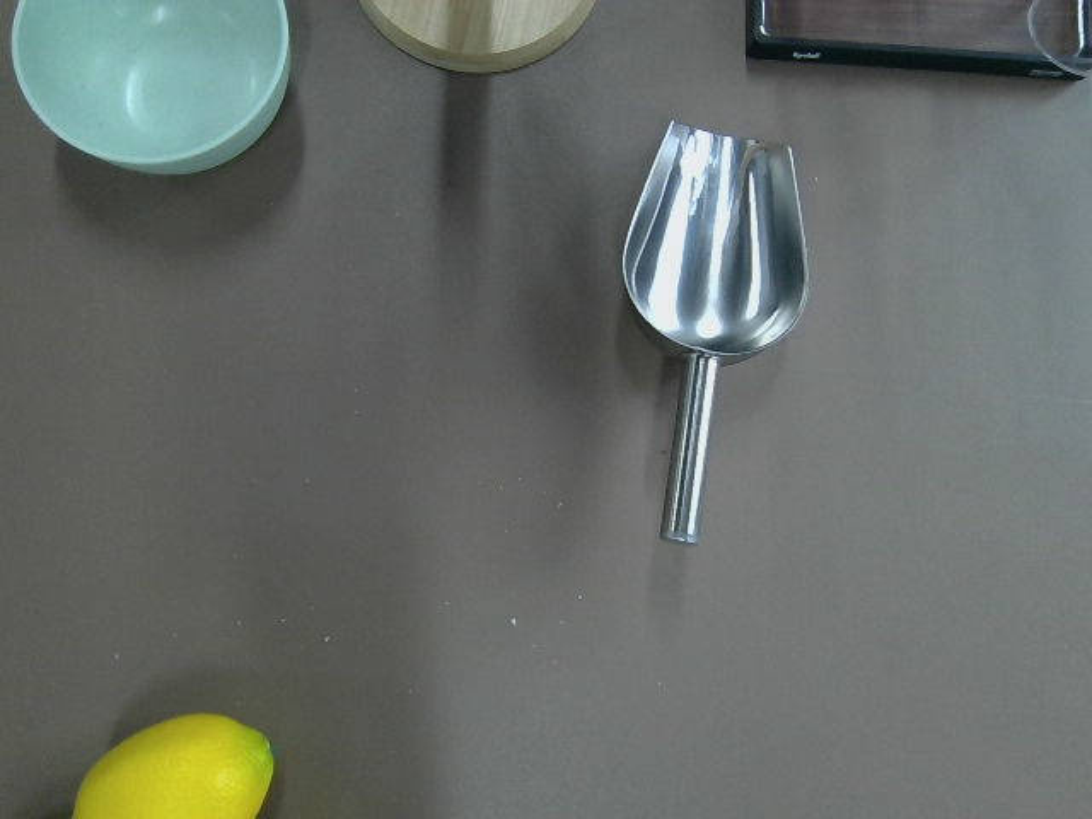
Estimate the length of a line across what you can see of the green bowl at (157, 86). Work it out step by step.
Physical span ≈ 12.6 cm
Edge pixels: (21, 87), (285, 87)
Apparent span = 285 - 21 = 264 px
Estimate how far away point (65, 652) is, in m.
0.403
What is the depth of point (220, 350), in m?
0.428
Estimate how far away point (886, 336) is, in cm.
45.0
